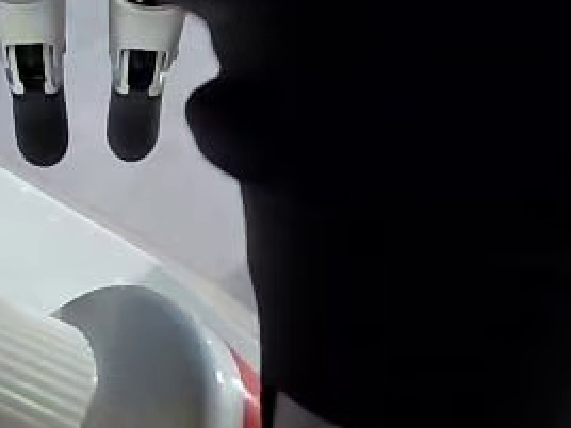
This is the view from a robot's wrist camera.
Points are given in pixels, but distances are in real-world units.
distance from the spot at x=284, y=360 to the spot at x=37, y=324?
Approximately 4.3 cm
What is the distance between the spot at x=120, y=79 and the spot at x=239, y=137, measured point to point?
Approximately 13.1 cm
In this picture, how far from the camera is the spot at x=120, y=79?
Approximately 18.0 cm
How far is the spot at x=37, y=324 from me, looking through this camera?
Approximately 9.1 cm
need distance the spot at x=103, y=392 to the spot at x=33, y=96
Approximately 12.3 cm
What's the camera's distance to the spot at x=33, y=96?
Approximately 17.9 cm
